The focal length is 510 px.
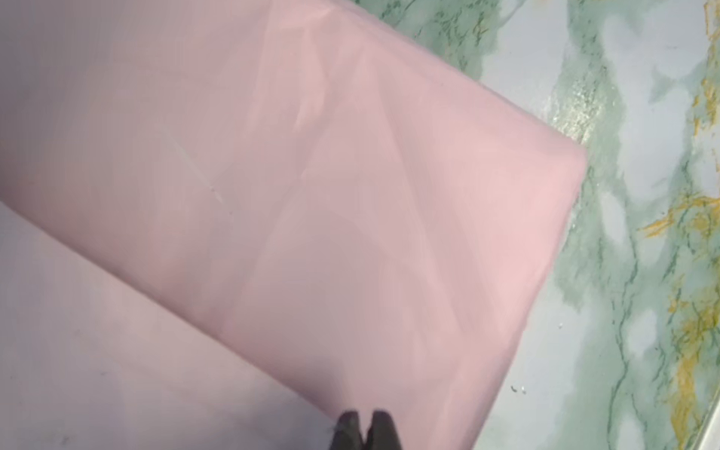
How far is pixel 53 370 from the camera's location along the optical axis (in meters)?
0.096

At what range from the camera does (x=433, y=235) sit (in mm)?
104

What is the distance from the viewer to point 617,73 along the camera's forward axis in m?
0.202

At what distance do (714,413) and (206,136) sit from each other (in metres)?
0.228

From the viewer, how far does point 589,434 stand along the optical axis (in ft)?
0.696

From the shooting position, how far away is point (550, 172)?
10.9 cm

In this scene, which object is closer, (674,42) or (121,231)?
(121,231)

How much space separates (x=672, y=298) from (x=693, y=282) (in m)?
0.011

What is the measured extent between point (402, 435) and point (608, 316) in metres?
0.140

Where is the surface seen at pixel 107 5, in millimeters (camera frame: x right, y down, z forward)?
(-51, -42, 98)

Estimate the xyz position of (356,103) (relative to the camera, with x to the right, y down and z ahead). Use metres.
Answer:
(0.000, -0.024, 0.101)

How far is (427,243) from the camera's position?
0.341 ft

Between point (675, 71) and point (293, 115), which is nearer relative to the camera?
point (293, 115)

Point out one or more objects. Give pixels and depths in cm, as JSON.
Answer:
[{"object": "paper", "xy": [233, 197], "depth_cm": 10.1}]

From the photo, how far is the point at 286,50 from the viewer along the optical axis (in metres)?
0.101

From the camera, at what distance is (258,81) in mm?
101
